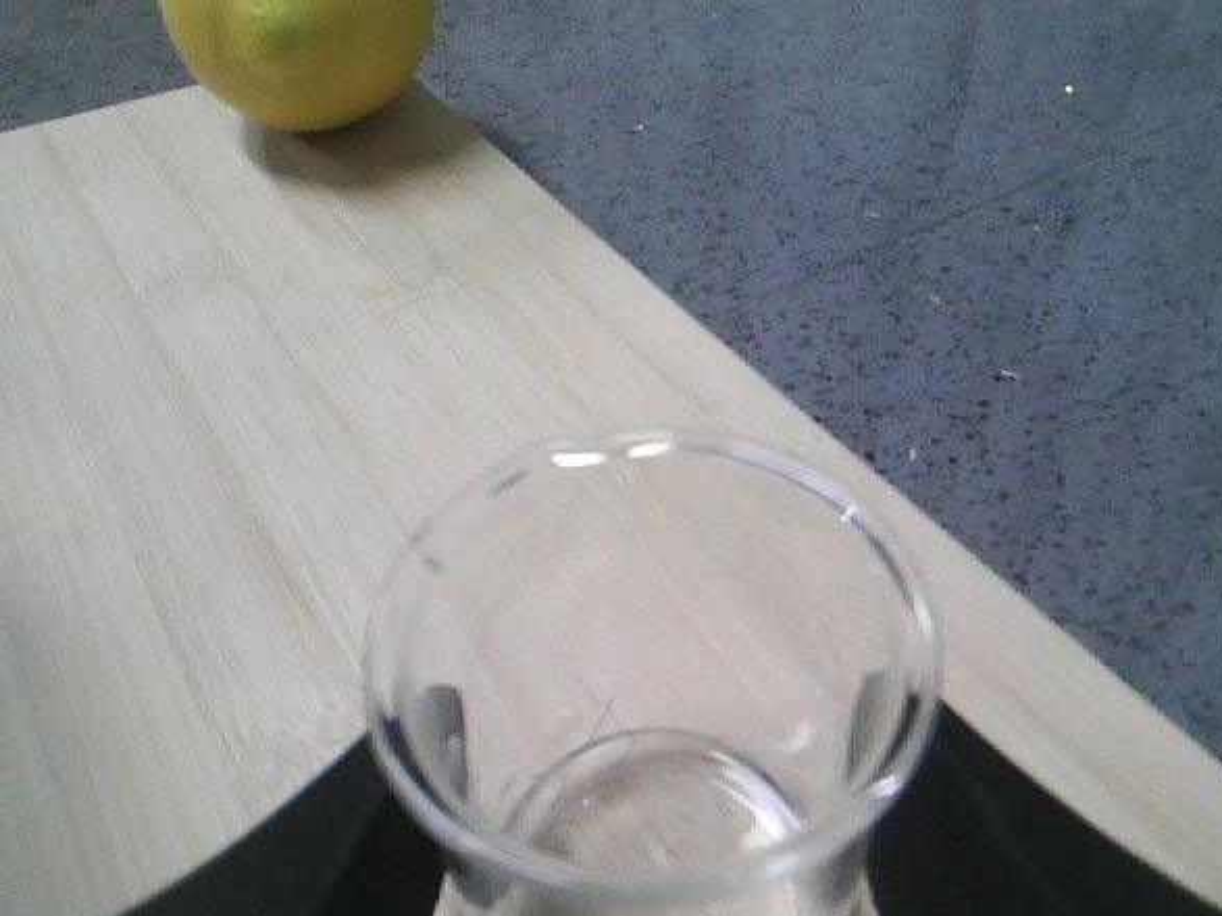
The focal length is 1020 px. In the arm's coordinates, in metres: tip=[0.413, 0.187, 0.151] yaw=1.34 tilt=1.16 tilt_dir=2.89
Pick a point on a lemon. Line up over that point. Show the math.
Lemon: pixel (302, 63)
Going straight down, the gripper lands at: (675, 846)
Gap right in the image ≈ -0.080 m
Gap up in the image ≈ 0.173 m
Image right, in the arm's axes = (cos(yaw), sin(yaw)) = (cos(1.34), sin(1.34)) = (0.229, 0.973)
Image up, in the arm's axes = (-sin(yaw), cos(yaw)) = (-0.973, 0.229)
Move = gap right × image right + gap up × image up = -0.080 × (0.229, 0.973) + 0.173 × (-0.973, 0.229) = (-0.187, -0.038) m
New position = tip + move = (0.413, 0.187) + (-0.187, -0.038) = (0.226, 0.149) m
Length of the move = √((-0.187)² + (-0.038)²) = 0.191 m
Lined up before moving (within 0.02 m)? 0.191 ≥ 0.02, so no
